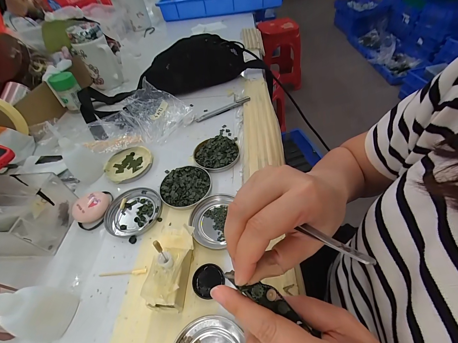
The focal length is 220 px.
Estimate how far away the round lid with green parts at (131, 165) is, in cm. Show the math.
Opposite edges: (105, 174), (152, 155)
Physical size ≈ 8.9 cm
Apparent size = sqrt((152 - 105)^2 + (174 - 155)^2) = 51 px
Distance = focal length * physical size / apparent size = 220 * 8.9 / 51 = 38.4 cm
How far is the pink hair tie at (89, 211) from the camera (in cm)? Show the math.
Opposite edges: (72, 208), (107, 208)
Physical size ≈ 5.2 cm
Apparent size = 107 - 72 = 35 px
Distance = focal length * physical size / apparent size = 220 * 5.2 / 35 = 32.7 cm
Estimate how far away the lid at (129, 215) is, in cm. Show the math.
Opposite edges: (105, 213), (160, 213)
Physical size ≈ 8.1 cm
Apparent size = 160 - 105 = 55 px
Distance = focal length * physical size / apparent size = 220 * 8.1 / 55 = 32.4 cm
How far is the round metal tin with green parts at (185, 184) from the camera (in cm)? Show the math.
Opposite edges: (159, 186), (211, 186)
Physical size ≈ 7.9 cm
Apparent size = 211 - 159 = 52 px
Distance = focal length * physical size / apparent size = 220 * 7.9 / 52 = 33.4 cm
